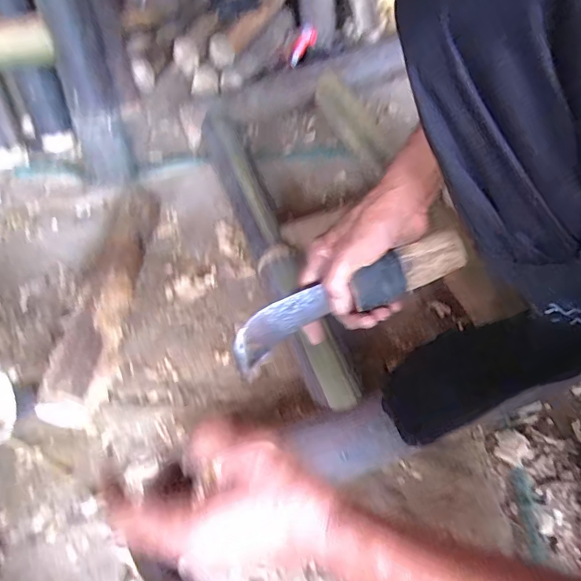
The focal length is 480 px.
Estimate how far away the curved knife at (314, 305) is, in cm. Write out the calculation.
Edge pixels: (233, 354), (459, 237)
Real size across the view ≈ 23.7 cm
Size in pixels = sqrt((459 - 233)^2 + (354 - 237)^2) = 254 px
Distance from the camera = focal length * real size / size in pixels = 480 * 23.7 / 254 = 44.8 cm
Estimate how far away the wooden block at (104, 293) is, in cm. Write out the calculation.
Edge pixels: (150, 190), (60, 428)
Real size across the view ≈ 35.3 cm
Size in pixels = sqrt((150 - 60)^2 + (428 - 190)^2) = 254 px
Distance from the camera = focal length * real size / size in pixels = 480 * 35.3 / 254 = 66.7 cm
